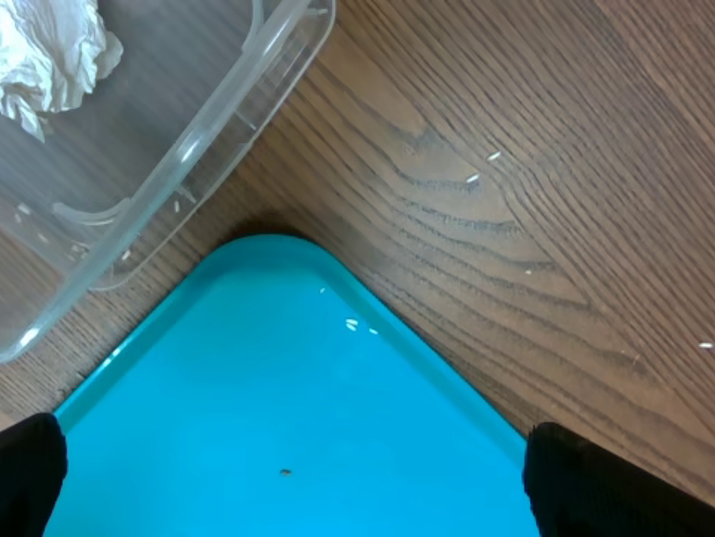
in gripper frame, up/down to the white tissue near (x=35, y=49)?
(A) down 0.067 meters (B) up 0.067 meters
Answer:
B
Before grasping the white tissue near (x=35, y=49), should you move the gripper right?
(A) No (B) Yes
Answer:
A
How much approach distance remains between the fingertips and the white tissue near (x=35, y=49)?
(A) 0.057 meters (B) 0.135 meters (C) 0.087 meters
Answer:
B
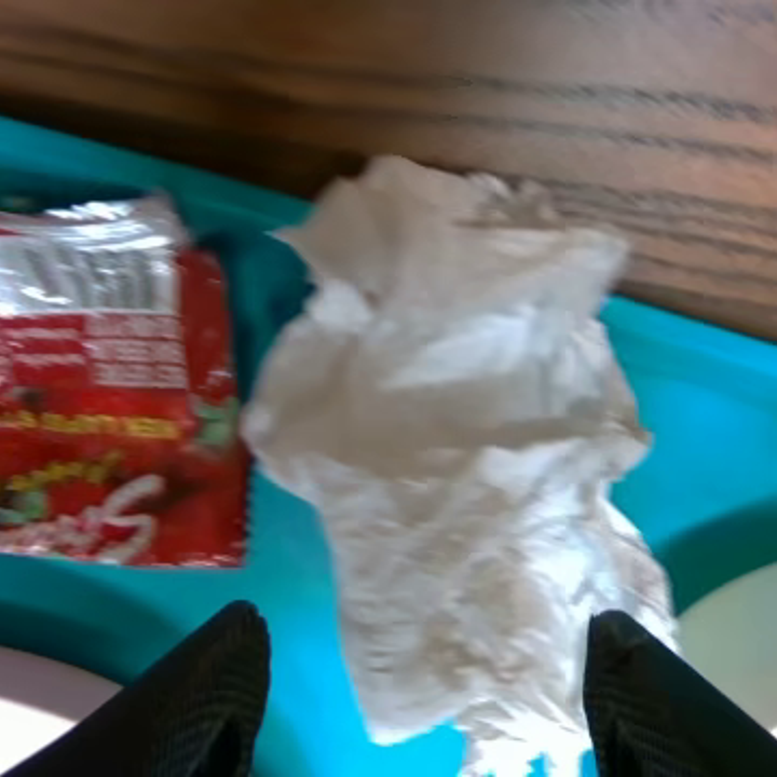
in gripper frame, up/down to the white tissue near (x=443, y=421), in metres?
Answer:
Up 0.020 meters.
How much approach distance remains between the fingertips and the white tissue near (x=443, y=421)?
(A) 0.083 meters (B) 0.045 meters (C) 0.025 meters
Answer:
C
